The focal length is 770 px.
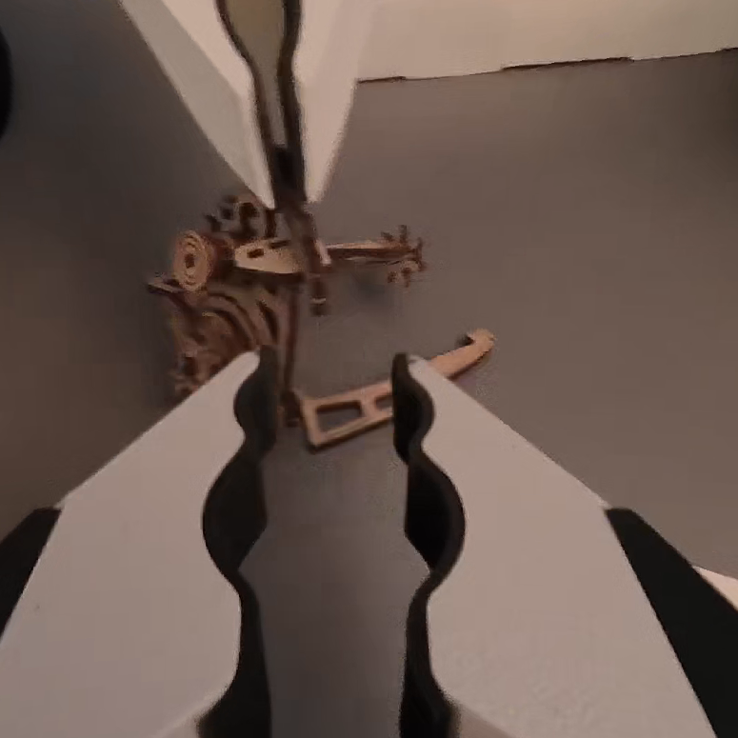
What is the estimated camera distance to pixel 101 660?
0.072 m

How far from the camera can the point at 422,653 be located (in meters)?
0.074

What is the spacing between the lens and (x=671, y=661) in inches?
2.90

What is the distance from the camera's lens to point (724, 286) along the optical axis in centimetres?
24.4

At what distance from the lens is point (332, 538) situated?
18.9cm

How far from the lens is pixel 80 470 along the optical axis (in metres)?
0.200
